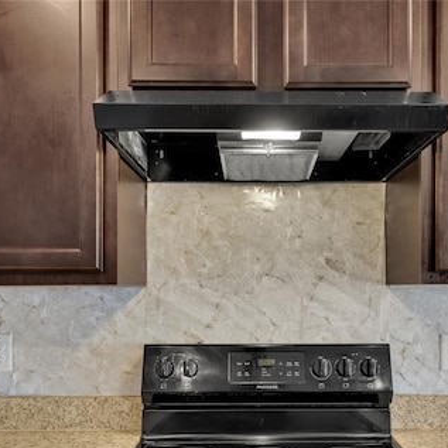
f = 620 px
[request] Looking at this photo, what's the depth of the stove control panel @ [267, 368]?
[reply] Roughly 1.85m
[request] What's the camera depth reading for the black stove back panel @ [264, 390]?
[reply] Roughly 1.83m
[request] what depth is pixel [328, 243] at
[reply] Roughly 1.95m
